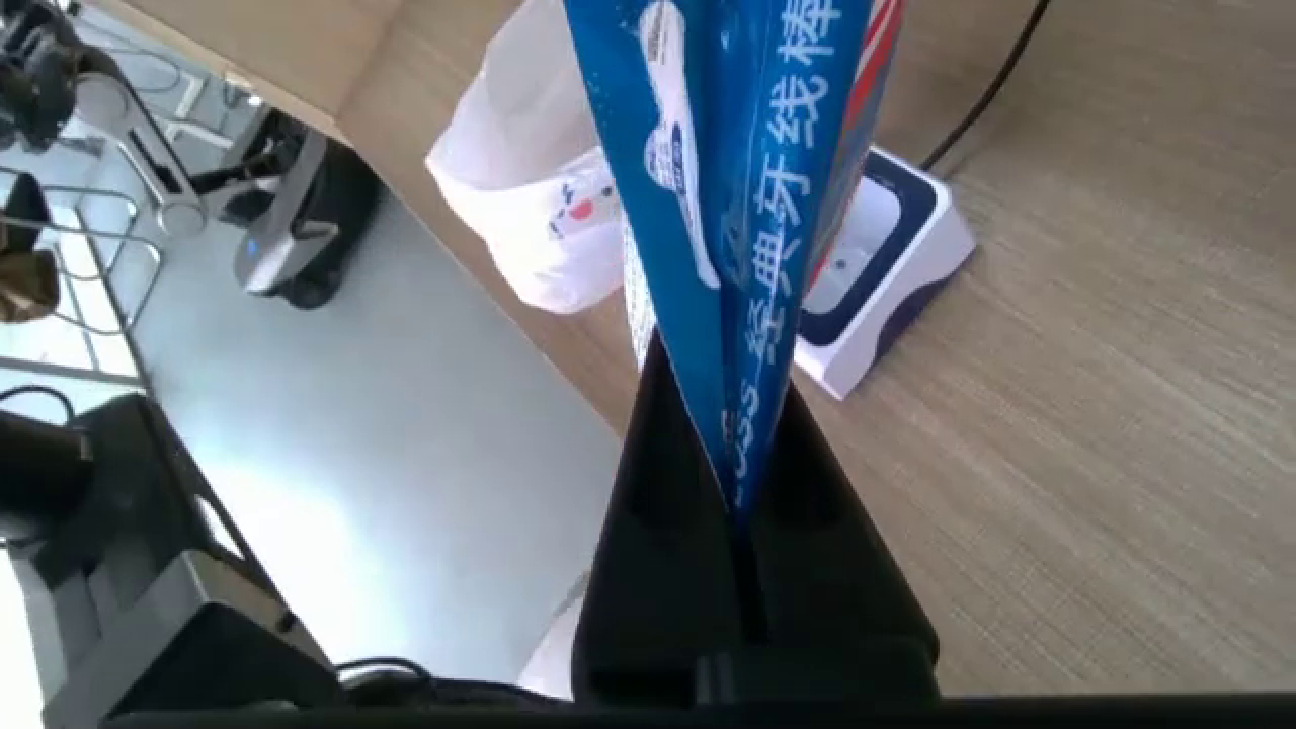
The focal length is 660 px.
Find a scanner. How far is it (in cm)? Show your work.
Location: (873, 274)
Endpoints: (828, 391), (934, 179)
Apparent span = √((934 − 828)² + (391 − 179)²) = 237 px
Physical span ≈ 10.8 cm
Distance from the camera = focal length × physical span ÷ apparent span = 660 × 10.8 ÷ 237 = 30.1 cm
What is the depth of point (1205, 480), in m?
0.261
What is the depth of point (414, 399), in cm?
170.5
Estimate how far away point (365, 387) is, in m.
1.816
